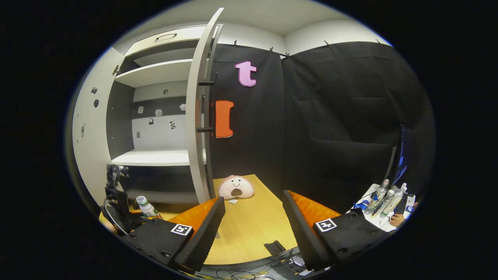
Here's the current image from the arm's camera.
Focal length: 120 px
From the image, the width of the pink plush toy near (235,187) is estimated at 21.8 cm.
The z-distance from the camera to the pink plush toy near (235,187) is 70.9 cm.
